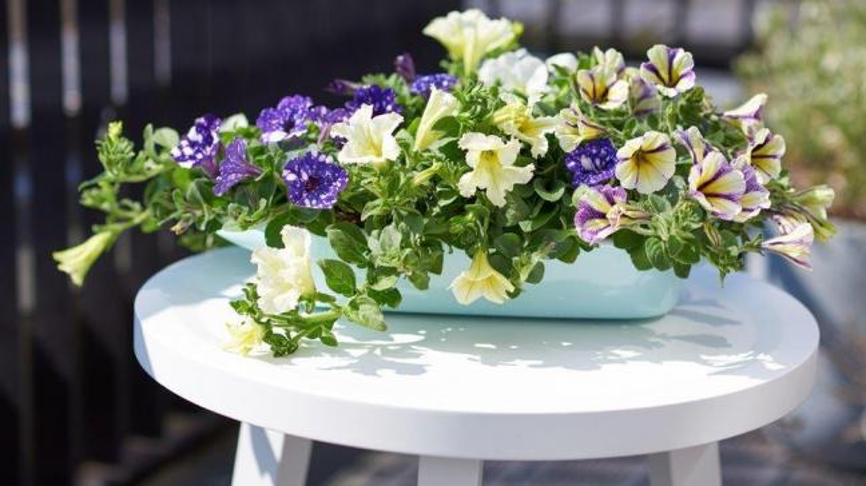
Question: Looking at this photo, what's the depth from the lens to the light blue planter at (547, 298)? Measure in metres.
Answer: 1.42

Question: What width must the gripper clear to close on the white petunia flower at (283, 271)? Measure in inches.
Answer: 2

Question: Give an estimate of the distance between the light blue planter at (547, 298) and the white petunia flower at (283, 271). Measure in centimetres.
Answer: 19

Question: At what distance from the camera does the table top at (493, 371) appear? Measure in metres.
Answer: 1.33

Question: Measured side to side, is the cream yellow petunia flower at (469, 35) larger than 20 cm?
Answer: No.

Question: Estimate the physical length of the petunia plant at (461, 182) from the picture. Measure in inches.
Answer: 19

